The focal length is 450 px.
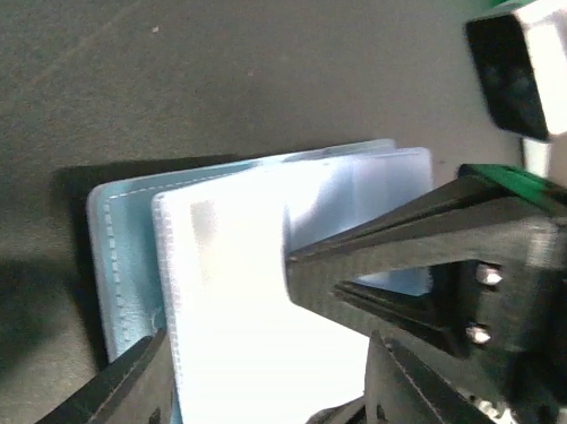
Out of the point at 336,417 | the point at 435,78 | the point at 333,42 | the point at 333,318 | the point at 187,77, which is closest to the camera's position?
the point at 187,77

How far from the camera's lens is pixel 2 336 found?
9.4 centimetres

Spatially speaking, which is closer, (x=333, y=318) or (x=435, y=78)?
(x=333, y=318)

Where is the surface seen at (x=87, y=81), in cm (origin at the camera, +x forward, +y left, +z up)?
(10.6, 4.8, 3.2)

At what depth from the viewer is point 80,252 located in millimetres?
107

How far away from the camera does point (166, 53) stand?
0.124m

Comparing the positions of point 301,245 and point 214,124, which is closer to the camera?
point 214,124

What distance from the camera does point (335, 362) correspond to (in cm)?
17.9

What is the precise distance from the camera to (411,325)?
0.154 m

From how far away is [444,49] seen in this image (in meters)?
0.283

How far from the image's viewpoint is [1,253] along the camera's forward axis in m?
0.093

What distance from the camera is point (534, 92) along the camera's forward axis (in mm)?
133

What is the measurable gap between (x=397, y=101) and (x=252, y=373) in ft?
0.521

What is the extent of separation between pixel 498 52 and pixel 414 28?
0.121 meters

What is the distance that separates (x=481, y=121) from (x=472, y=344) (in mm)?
247

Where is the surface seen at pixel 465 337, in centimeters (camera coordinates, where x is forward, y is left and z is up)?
(14.6, -5.9, -4.1)

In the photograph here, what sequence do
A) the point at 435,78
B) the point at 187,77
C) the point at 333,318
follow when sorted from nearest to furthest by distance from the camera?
1. the point at 187,77
2. the point at 333,318
3. the point at 435,78

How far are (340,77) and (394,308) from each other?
0.099 m

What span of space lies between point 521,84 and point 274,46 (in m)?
0.082

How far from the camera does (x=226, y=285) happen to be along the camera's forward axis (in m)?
0.133

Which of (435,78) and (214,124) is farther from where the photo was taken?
(435,78)

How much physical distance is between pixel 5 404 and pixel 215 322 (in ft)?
0.181

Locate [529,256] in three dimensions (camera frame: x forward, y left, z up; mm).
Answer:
(128, -69, -12)
